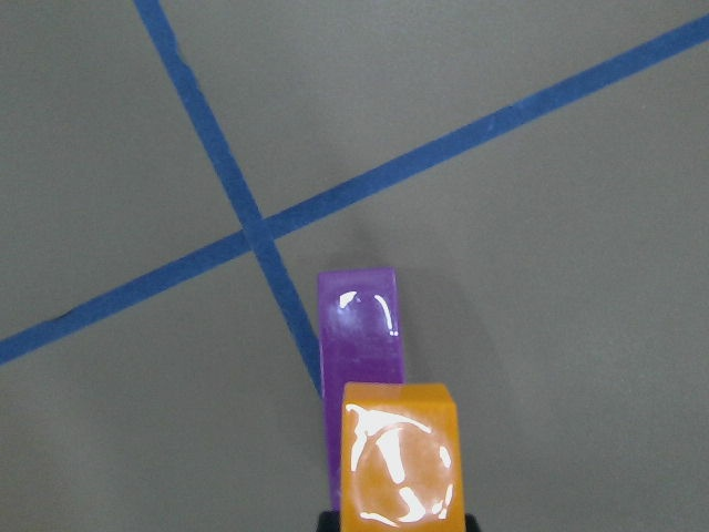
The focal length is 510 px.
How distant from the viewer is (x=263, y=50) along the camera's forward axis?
220 mm

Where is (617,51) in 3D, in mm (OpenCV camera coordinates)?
(109, -89, 213)

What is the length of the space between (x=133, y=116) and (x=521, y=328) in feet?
0.63

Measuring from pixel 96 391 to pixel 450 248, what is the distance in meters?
0.17

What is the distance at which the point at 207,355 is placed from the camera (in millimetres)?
225

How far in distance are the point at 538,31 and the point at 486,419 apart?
0.544 feet

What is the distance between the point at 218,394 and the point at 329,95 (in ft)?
0.45

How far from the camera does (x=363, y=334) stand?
19.1 cm

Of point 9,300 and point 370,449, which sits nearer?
point 370,449

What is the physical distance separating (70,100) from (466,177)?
0.18 m

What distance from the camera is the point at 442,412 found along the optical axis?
0.14 meters

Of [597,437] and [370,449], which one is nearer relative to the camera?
[370,449]

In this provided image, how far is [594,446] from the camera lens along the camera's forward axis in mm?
219

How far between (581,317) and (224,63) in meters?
0.19

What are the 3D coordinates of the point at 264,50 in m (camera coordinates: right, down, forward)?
(-0.039, -0.092, 0.220)

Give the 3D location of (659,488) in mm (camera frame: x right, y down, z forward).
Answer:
(130, 96, 219)

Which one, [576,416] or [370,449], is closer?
[370,449]

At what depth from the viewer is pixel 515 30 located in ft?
0.70

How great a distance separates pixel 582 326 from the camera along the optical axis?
0.22 m

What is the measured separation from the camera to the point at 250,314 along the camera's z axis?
22.4cm

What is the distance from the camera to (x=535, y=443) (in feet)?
0.72
